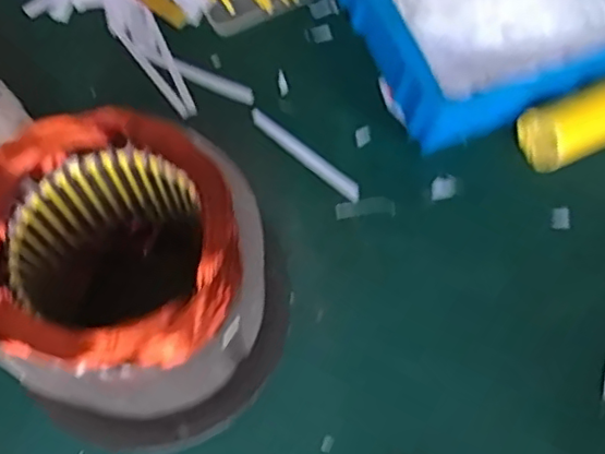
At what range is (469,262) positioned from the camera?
20.23 inches

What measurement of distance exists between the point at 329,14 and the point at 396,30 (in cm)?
11.4

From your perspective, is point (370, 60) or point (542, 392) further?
point (370, 60)

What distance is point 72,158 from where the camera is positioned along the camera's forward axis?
361mm

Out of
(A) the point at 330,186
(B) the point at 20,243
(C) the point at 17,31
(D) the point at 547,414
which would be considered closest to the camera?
(B) the point at 20,243

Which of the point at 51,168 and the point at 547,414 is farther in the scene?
the point at 547,414

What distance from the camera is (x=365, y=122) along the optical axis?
55.7 cm

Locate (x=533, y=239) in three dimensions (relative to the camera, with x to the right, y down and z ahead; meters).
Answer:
(0.189, 0.010, 0.528)

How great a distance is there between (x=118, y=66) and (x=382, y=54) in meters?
0.230

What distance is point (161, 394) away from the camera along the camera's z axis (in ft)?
1.365

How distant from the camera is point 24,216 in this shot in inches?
13.82

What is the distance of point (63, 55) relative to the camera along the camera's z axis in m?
0.588

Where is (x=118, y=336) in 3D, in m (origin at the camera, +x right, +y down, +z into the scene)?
(-0.089, 0.053, 0.313)

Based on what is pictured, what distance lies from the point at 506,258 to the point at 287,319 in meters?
0.184

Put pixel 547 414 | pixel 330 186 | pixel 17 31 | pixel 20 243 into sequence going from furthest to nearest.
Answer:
pixel 17 31 → pixel 330 186 → pixel 547 414 → pixel 20 243

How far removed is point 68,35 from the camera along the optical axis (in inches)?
22.77

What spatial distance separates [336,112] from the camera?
0.555 metres

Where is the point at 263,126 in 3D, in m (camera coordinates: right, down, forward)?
(-0.033, -0.085, 0.547)

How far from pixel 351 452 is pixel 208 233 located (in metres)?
0.216

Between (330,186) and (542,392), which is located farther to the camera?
(330,186)

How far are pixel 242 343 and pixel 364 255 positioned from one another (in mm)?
134

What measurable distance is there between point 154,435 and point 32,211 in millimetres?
179

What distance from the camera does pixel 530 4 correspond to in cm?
47.4
